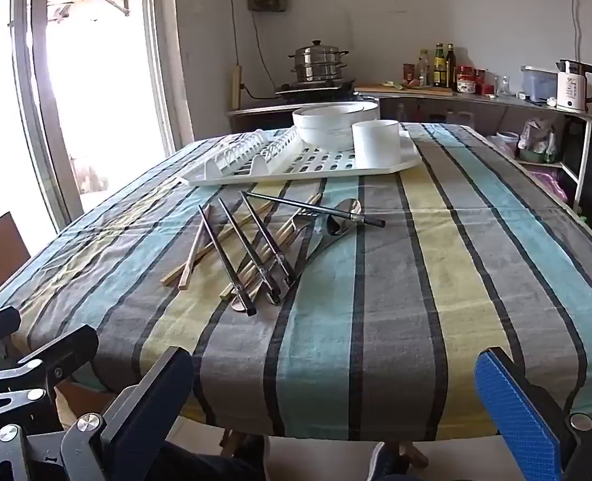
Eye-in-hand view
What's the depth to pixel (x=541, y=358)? 15.6 centimetres
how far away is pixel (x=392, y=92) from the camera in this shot 128.1 centimetres
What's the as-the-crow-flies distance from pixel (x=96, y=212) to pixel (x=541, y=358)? 61.8 centimetres
